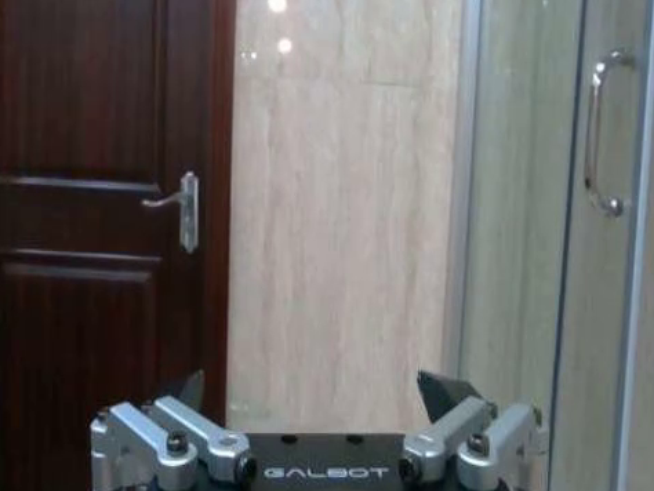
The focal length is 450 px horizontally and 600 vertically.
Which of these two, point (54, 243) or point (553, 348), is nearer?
point (553, 348)

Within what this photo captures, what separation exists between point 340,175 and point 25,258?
31.79 inches

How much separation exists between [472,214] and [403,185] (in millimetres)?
164

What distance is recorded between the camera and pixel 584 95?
65.6 cm

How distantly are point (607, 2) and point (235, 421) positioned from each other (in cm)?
91.9

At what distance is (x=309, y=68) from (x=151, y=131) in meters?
0.41

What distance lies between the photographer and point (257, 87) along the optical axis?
1002 mm

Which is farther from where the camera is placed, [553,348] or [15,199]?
[15,199]

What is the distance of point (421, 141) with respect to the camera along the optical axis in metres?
1.05

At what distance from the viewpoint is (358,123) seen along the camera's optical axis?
1033 mm

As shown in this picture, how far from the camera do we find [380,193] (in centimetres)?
105.1

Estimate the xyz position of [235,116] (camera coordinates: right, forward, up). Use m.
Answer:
(-0.209, 1.001, 0.222)

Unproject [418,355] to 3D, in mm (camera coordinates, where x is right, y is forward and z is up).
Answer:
(217, 1088, -194)

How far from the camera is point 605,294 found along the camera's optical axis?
638mm

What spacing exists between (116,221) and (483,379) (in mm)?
914

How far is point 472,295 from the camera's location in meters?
1.06

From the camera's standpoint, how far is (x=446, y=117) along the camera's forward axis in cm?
105.5

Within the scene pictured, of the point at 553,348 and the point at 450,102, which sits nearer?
the point at 553,348

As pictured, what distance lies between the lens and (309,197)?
1033 millimetres

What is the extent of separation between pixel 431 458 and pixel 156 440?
8.0 centimetres

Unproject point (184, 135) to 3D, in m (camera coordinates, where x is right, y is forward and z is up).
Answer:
(-0.357, 1.086, 0.207)
